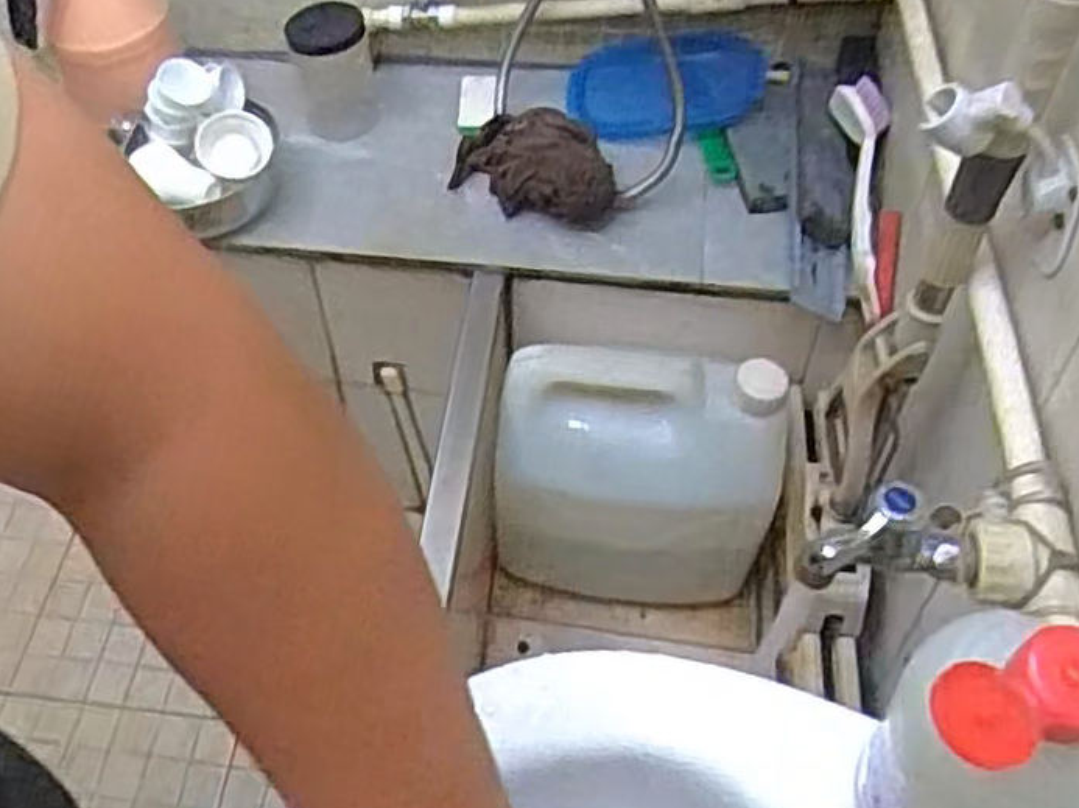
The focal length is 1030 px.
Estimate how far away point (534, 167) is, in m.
0.98
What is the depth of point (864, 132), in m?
0.93
